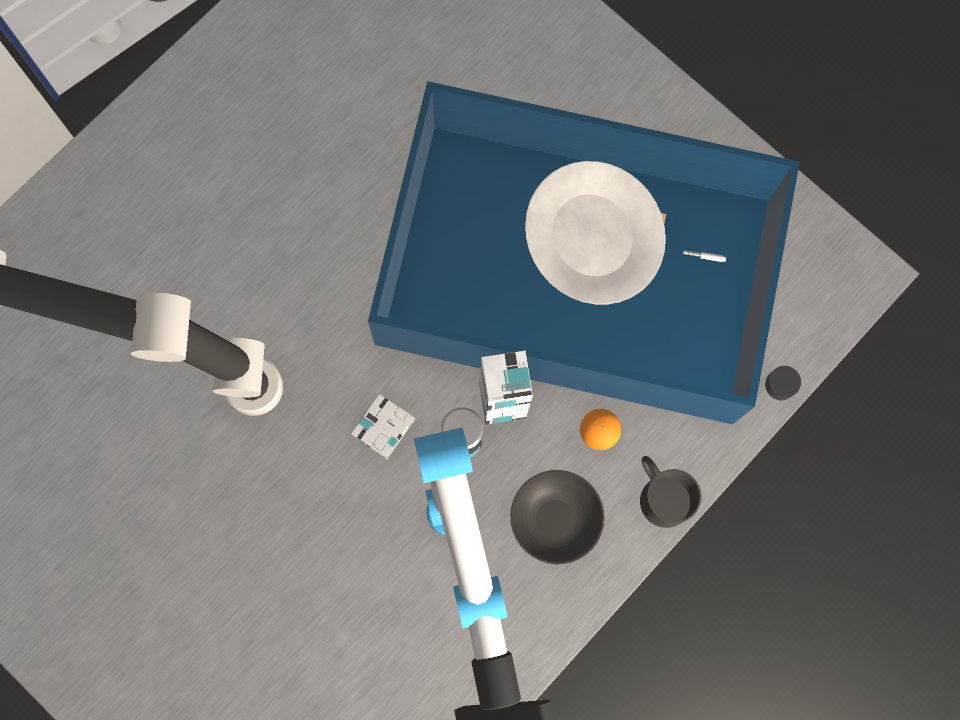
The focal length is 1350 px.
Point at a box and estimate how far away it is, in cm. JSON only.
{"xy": [382, 426], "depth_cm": 216.8}
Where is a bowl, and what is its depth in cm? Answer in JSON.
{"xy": [557, 517], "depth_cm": 216.5}
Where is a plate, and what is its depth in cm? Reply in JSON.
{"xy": [595, 232], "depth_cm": 219.5}
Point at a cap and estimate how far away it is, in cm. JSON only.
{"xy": [783, 383], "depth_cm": 218.9}
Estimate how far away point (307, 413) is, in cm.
219.8
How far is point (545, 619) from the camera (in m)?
2.136
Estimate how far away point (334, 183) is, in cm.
227.9
